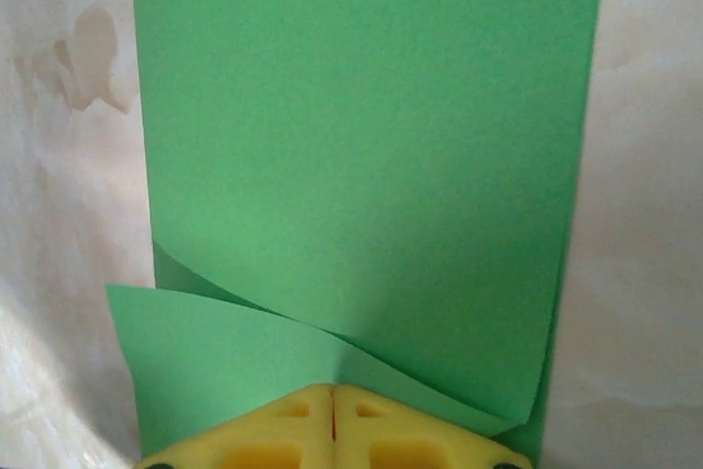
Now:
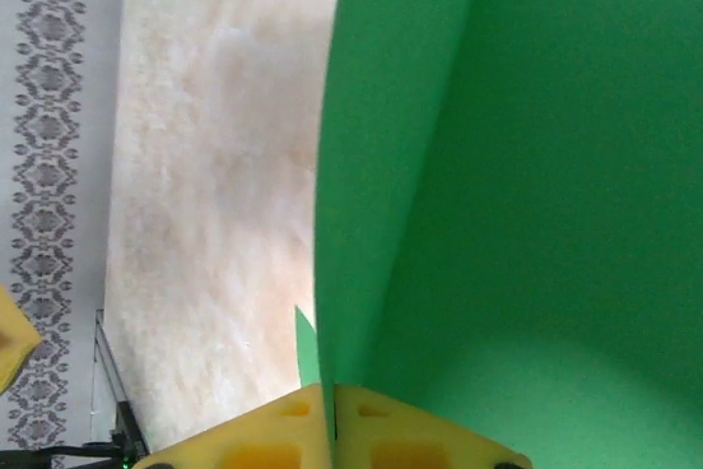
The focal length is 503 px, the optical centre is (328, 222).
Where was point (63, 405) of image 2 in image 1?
out of view
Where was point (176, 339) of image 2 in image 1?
out of view
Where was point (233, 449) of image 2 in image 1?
on the gripper
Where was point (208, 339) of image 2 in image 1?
out of view
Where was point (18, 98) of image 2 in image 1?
out of view
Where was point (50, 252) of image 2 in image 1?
out of view
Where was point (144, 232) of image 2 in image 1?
out of view
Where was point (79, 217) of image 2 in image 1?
out of view
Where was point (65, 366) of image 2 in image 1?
out of view
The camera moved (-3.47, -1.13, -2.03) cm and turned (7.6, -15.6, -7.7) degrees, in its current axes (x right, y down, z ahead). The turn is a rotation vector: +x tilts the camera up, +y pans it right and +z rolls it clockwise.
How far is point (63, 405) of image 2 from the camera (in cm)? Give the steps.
Match in image 1: out of view, so can't triangulate
Depth by eye ≈ 70.2 cm
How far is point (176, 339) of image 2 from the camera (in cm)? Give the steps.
Match in image 1: out of view, so can't triangulate
Depth by eye ≈ 36.8 cm
